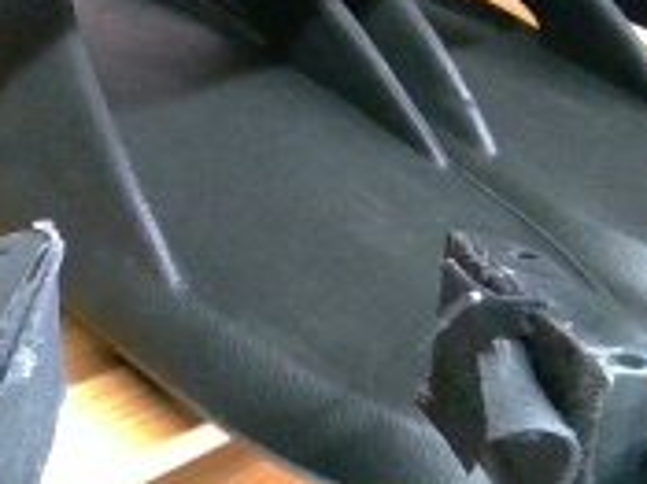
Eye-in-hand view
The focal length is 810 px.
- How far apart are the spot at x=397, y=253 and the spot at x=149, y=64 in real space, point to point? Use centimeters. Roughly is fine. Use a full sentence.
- A string stretched from the spot at x=397, y=253 to the spot at x=149, y=64 would measure 9 cm.
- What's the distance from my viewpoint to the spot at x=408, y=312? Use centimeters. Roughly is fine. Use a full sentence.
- Along the camera's viewing axis, the spot at x=408, y=312 is 15 cm out.
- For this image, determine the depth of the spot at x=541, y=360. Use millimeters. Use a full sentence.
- Relative to the camera, the spot at x=541, y=360 sits at a depth of 88 mm.
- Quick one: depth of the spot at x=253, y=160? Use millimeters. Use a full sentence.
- The spot at x=253, y=160 appears at a camera distance of 184 mm.
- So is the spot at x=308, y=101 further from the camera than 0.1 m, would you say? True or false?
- True.
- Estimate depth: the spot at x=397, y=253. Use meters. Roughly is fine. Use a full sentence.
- The spot at x=397, y=253 sits 0.17 m from the camera.
